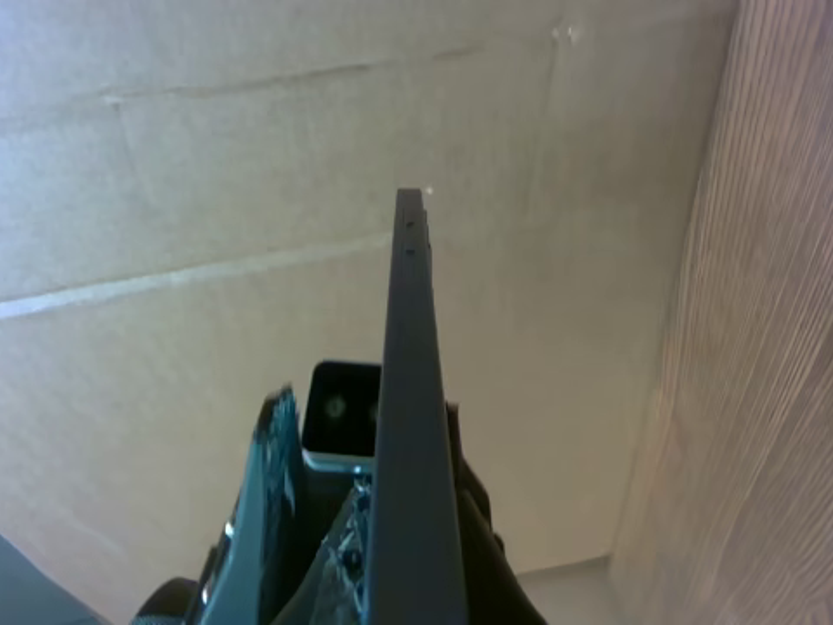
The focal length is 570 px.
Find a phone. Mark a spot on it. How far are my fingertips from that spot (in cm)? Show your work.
Where the fingertips would meet: pixel (427, 517), depth ≈ 9.5 cm
Phone: pixel (342, 401), depth ≈ 23.6 cm
Forward = object depth − fingertip depth = 23.6 − 9.5 = 14.1 cm
Right of the fingertips ≈ -3.6 cm
Down from the fingertips ≈ 0.3 cm
Distance = √(forward² + right² + down²) = √(14.1² + (-3.6)² + 0.3²) = 14.6 cm
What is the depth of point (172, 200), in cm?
41.1
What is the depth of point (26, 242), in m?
0.414
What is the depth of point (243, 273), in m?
0.460
